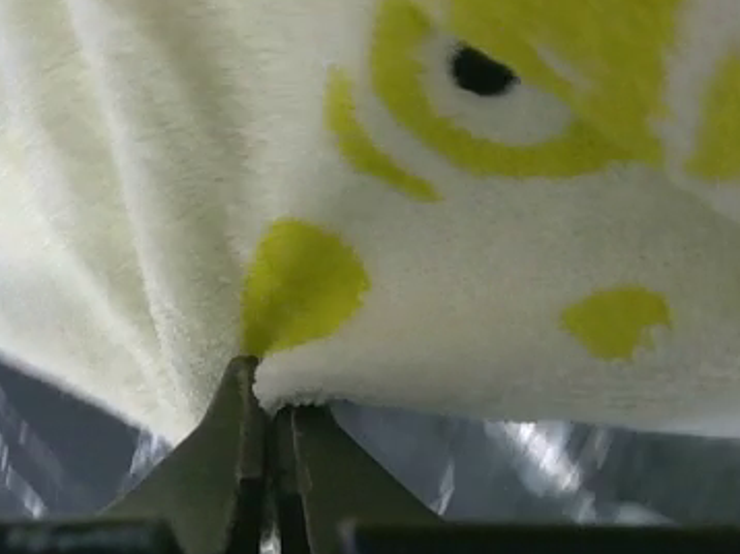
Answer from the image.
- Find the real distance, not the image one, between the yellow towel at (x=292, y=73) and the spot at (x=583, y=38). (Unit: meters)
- 0.042 metres
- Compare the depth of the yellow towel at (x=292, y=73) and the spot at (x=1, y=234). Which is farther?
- the spot at (x=1, y=234)
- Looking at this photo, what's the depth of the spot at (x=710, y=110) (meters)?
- 0.098 metres
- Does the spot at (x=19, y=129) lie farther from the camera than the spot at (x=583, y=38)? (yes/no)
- yes
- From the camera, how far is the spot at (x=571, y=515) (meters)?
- 0.156 metres
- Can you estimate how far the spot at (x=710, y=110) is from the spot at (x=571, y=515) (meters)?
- 0.086 metres
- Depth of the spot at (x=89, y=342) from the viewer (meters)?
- 0.177 metres
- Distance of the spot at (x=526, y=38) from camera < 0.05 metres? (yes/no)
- no
